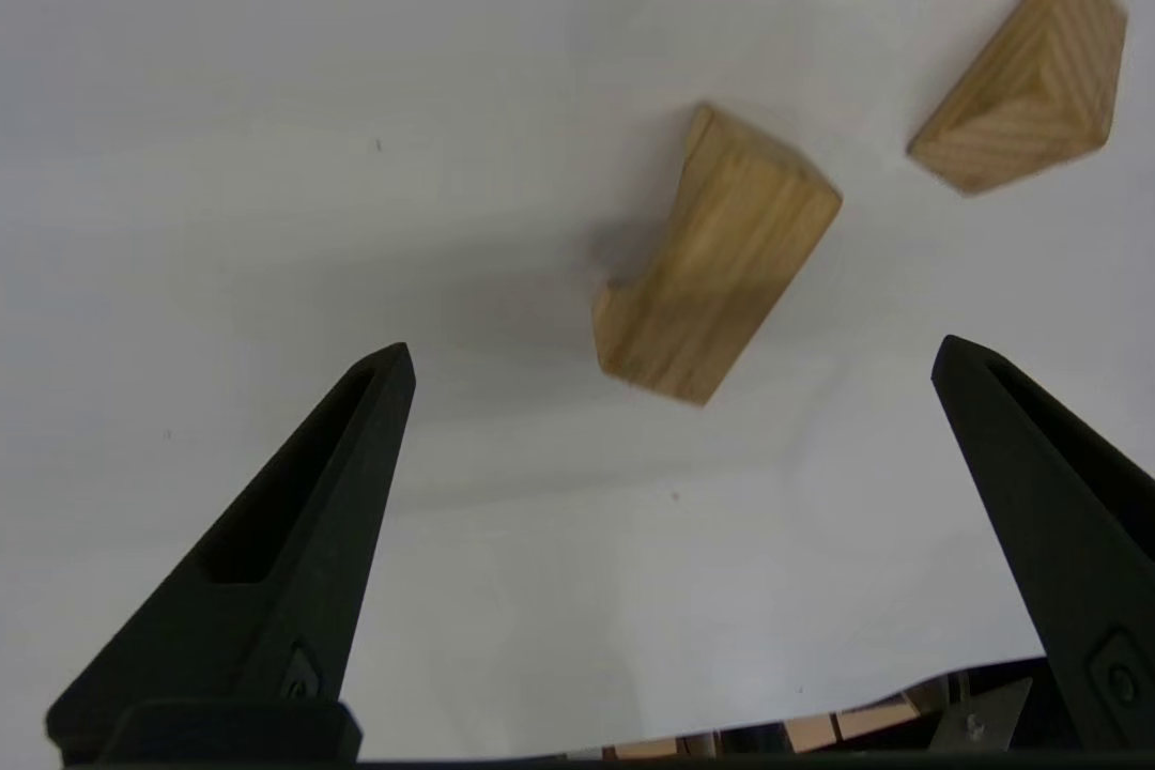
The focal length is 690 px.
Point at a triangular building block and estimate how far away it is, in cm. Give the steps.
Pixel: (1021, 97)
Opposite edges: (981, 52), (1101, 147)
Apparent size = √((1101 - 981)² + (147 - 52)²) = 153 px
Physical size ≈ 3.3 cm
Distance = focal length × physical size / apparent size = 690 × 3.3 / 153 = 14.9 cm
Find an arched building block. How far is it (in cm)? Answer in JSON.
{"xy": [709, 261], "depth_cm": 14.6}
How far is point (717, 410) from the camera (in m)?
0.211
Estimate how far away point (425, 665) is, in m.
0.274
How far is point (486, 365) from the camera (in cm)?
19.2
